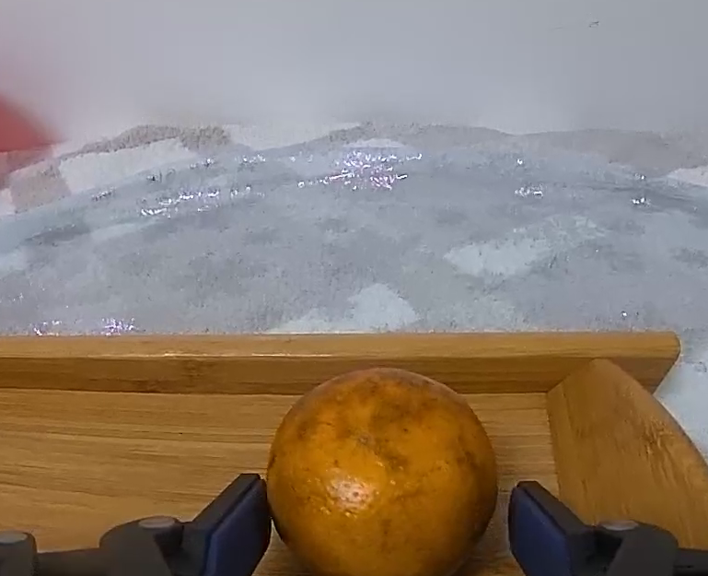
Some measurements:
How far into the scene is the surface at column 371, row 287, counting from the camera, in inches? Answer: The depth of the surface at column 371, row 287 is 11.3in.
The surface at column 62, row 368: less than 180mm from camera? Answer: no
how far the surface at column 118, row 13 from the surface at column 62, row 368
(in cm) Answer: The real-world distance between the surface at column 118, row 13 and the surface at column 62, row 368 is approximately 38.0cm.
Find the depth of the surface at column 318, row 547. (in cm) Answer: The camera sees the surface at column 318, row 547 at a depth of 12.4cm.
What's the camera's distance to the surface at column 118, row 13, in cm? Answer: The surface at column 118, row 13 is at a depth of 49.9cm.
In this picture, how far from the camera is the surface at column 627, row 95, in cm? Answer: The surface at column 627, row 95 sits 49.7cm from the camera.
